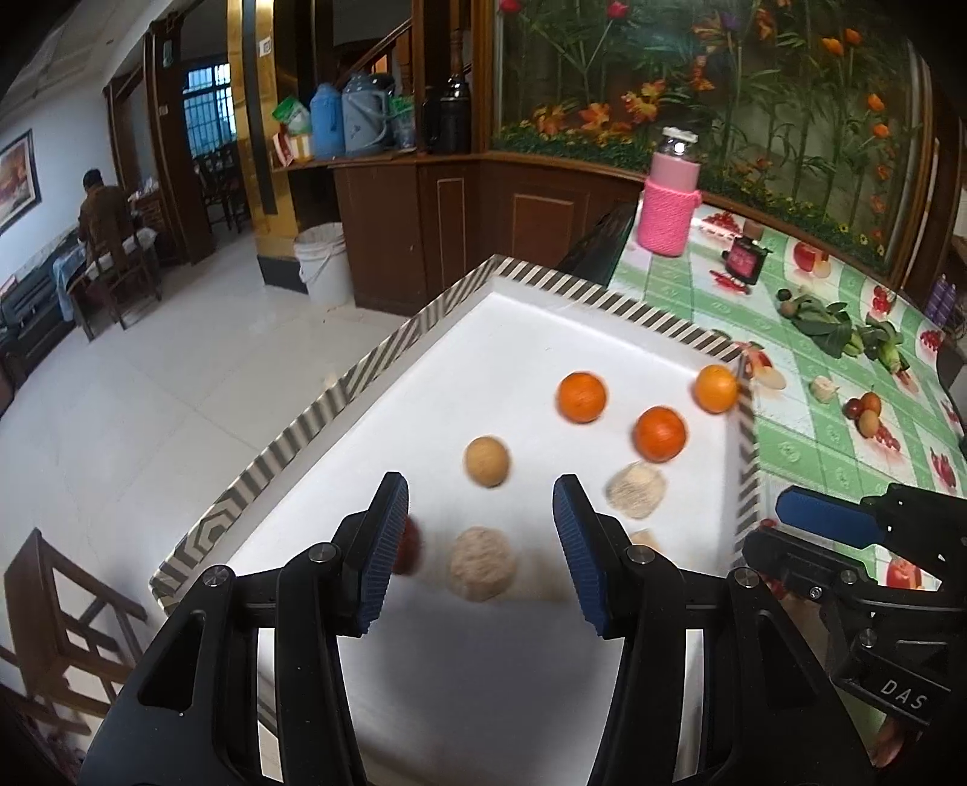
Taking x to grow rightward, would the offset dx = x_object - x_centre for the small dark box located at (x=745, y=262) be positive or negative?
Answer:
positive
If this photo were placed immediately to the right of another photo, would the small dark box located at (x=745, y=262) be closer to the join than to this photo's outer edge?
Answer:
no
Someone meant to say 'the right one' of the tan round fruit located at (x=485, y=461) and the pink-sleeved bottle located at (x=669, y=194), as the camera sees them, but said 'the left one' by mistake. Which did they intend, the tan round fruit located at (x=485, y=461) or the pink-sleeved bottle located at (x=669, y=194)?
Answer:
the pink-sleeved bottle
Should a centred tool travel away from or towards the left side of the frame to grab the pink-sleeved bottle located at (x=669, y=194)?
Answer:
away from
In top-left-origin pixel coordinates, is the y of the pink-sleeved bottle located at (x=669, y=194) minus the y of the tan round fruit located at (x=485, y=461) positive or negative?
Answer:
negative
